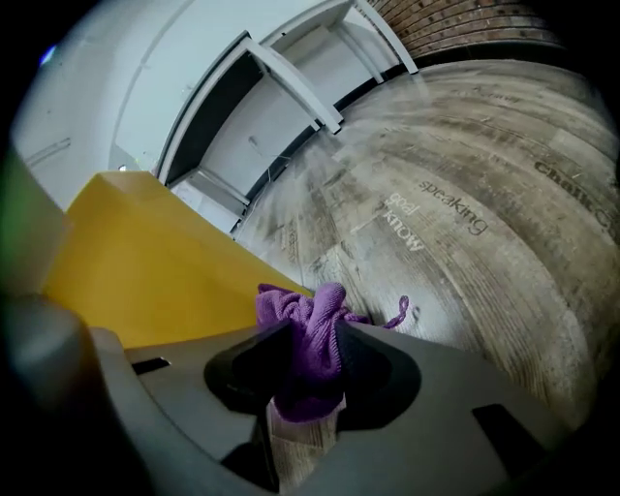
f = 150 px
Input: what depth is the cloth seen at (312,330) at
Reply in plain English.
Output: The distance from the camera to the cloth seen at (312,330) comes out to 3.7 inches.
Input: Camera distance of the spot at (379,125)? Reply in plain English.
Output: In camera coordinates, the spot at (379,125) has a depth of 15.6 inches.
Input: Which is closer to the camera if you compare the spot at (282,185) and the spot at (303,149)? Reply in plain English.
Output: Comparing the spot at (282,185) and the spot at (303,149), the smaller distance from the camera belongs to the spot at (282,185).
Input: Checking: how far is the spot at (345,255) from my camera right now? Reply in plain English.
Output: In camera coordinates, the spot at (345,255) has a depth of 9.3 inches.
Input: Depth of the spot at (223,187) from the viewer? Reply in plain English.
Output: The spot at (223,187) appears at a camera distance of 55.7 inches.
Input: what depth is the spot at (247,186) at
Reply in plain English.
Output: The range from the camera to the spot at (247,186) is 60.2 inches.
